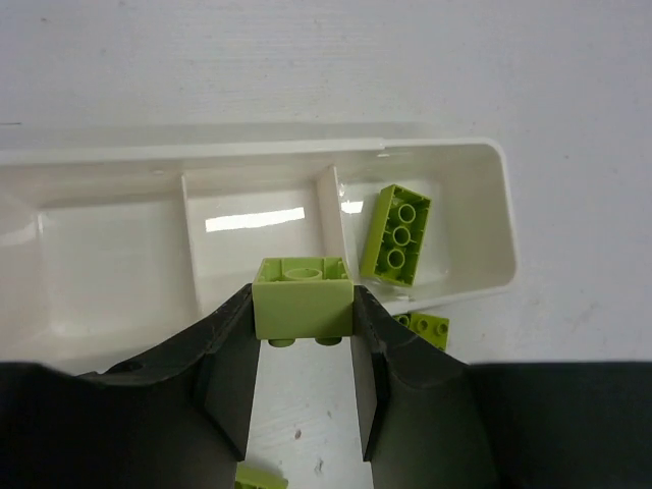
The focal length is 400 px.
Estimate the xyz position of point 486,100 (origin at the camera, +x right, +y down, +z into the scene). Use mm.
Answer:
(131, -125, 330)

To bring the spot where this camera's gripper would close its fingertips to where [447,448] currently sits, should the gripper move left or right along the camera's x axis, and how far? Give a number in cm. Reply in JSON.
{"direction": "right", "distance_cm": 2.0}

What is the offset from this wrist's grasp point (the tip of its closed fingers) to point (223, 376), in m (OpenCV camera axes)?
(-0.017, 0.012, -0.061)

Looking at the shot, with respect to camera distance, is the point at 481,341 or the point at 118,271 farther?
the point at 481,341

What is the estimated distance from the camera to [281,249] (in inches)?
10.34

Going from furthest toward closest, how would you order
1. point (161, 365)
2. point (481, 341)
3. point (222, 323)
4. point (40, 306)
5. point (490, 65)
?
point (490, 65), point (481, 341), point (40, 306), point (222, 323), point (161, 365)

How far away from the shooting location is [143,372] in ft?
0.227

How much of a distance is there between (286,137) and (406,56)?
121 mm

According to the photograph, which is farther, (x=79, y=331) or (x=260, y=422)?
(x=260, y=422)

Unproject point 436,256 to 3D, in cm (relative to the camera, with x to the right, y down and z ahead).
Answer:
(8.2, 0.4, 30.3)

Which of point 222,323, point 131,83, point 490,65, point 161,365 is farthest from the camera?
point 490,65

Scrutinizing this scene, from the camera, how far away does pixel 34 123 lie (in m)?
0.225

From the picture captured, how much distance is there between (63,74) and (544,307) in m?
0.385

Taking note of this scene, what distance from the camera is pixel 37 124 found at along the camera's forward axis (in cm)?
22.5

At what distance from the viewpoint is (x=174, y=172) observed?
0.208 metres

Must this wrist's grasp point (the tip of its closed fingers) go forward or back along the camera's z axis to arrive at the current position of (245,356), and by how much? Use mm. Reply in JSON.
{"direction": "back", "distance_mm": 38}

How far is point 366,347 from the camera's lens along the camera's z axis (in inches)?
3.95

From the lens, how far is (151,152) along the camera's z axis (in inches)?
7.33

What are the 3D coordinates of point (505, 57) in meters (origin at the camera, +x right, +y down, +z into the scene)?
(0.152, -0.166, 0.339)

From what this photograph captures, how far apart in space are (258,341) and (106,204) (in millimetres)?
154

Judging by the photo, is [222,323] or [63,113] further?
[63,113]

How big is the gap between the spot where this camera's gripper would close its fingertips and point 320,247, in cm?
12.3

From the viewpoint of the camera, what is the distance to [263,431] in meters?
0.254

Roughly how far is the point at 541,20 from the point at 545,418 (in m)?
0.429

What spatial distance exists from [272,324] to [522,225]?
0.901 feet

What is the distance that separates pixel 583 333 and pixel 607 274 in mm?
62

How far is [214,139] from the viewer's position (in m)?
0.257
